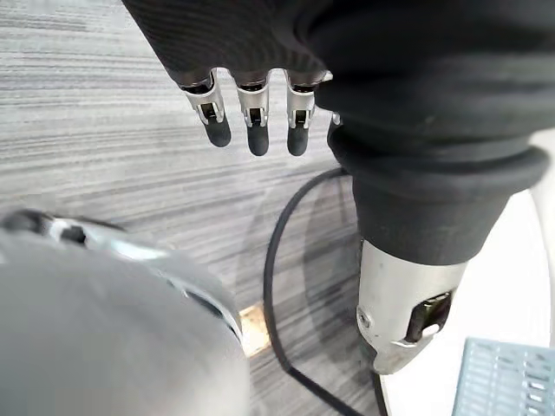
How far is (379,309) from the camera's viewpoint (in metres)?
0.110

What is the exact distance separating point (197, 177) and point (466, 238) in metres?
0.582

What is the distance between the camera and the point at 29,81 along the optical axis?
0.441 metres

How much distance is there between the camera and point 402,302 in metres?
0.080

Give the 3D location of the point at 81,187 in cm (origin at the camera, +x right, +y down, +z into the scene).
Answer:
(-36.6, -5.0, 47.2)

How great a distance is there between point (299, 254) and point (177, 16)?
2.180 feet

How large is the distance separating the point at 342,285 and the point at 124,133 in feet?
2.182

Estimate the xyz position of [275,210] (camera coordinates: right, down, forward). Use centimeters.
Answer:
(-2.5, -1.4, 68.0)

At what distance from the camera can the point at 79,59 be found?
482mm

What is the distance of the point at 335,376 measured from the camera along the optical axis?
72.8cm

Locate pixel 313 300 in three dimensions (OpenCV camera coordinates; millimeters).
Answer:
(79, 232, 715)

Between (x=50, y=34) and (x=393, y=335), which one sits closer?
(x=393, y=335)

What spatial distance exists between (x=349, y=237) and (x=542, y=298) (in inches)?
19.61

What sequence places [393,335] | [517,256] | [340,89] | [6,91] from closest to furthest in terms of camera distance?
[340,89], [393,335], [6,91], [517,256]

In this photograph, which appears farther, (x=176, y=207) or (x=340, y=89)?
(x=176, y=207)

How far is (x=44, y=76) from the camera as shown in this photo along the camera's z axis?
45.3 centimetres

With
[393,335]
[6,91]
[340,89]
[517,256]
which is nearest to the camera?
[340,89]

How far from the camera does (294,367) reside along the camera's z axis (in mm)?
659

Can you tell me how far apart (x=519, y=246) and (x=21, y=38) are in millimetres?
1090

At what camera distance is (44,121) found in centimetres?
45.0

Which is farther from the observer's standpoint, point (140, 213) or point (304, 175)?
point (304, 175)

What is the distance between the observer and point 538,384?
0.357 metres
